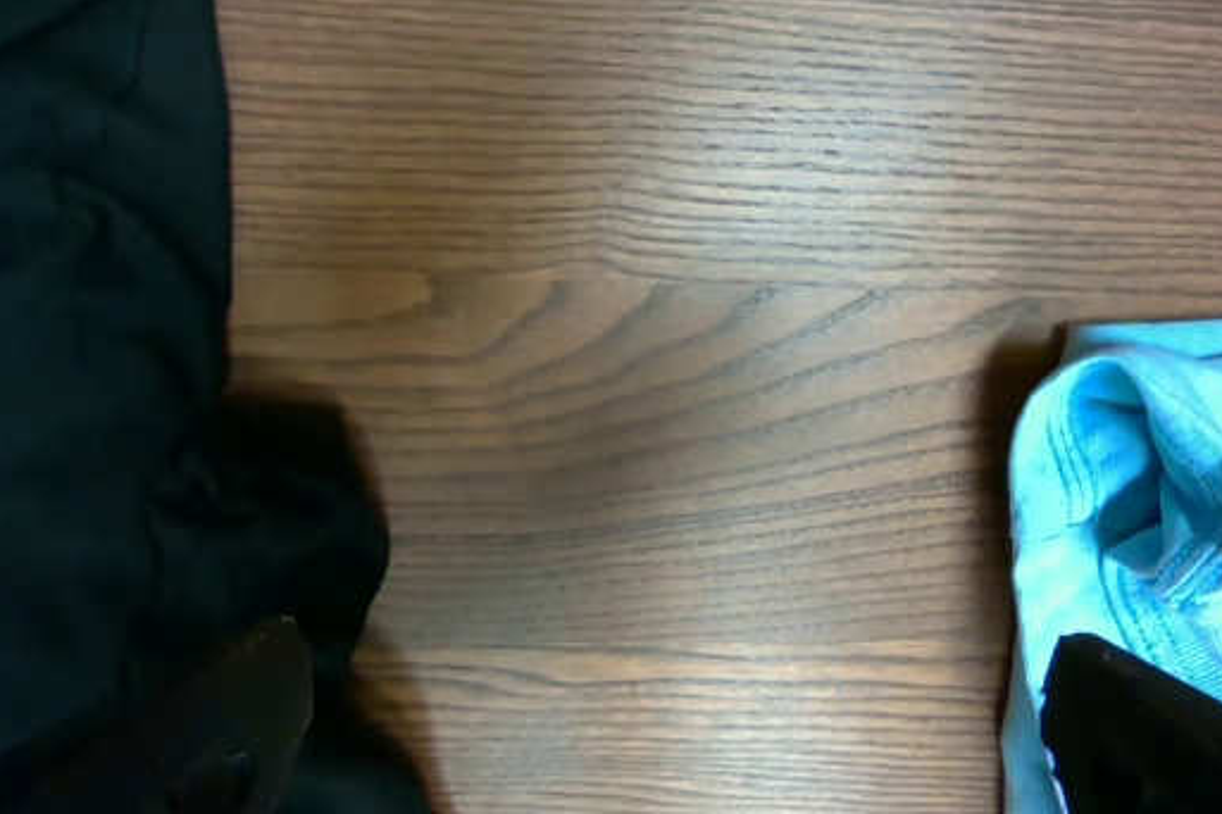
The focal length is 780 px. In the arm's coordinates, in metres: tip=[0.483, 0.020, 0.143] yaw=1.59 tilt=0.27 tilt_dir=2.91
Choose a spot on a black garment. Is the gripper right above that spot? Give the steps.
Black garment: at (146, 512)
Where the gripper would land: (646, 403)
Offset right in the picture ≈ -0.133 m
Offset up in the picture ≈ -0.022 m
Picture right, in the arm's axes = (cos(yaw), sin(yaw)) = (cos(1.59), sin(1.59)) = (-0.019, 1.000)
Picture up, in the arm's axes = (-sin(yaw), cos(yaw)) = (-1.000, -0.019)
Move = offset right · picture right + offset up · picture up = -0.133 · (-0.019, 1.000) + (-0.022) · (-1.000, -0.019) = (0.025, -0.133) m
Goal = tip + move = (0.483, 0.020) + (0.025, -0.133) = (0.508, -0.113) m
Distance to move = √(0.025² + (-0.133)²) = 0.135 m
Lined up (within 0.02 m)? 0.135 ≥ 0.02, so no
